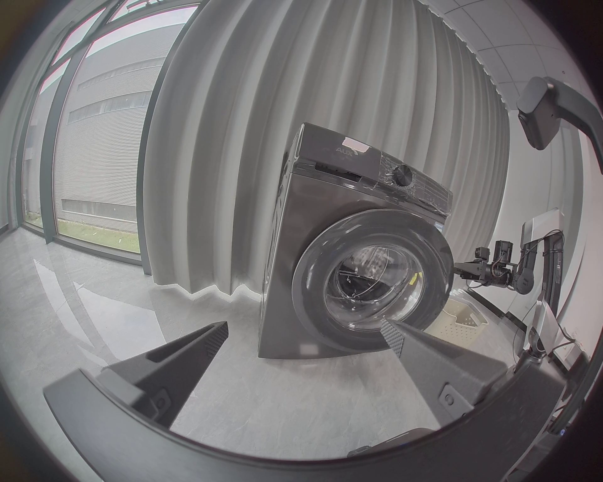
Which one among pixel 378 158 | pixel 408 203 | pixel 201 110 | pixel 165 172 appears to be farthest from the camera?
pixel 165 172

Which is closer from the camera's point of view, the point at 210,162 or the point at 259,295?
the point at 210,162

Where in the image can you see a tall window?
(94,125)

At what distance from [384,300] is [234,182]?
2.596 feet

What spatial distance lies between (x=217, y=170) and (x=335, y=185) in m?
0.587

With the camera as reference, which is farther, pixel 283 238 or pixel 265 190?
pixel 265 190

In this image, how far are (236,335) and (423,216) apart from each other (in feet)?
2.953

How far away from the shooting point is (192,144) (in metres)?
0.551

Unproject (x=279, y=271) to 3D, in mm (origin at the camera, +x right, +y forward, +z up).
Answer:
(-60, 439, -85)

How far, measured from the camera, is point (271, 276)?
442mm

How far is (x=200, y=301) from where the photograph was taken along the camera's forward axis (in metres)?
0.792

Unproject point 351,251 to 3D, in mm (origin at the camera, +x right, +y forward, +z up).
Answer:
(131, 418, -28)

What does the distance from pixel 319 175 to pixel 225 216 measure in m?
0.546

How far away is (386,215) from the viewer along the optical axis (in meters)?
0.393

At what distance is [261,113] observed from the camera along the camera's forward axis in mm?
594

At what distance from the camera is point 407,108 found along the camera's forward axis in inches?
26.37

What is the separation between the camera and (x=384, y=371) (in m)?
0.609

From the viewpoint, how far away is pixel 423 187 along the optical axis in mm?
414

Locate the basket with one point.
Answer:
(461, 316)
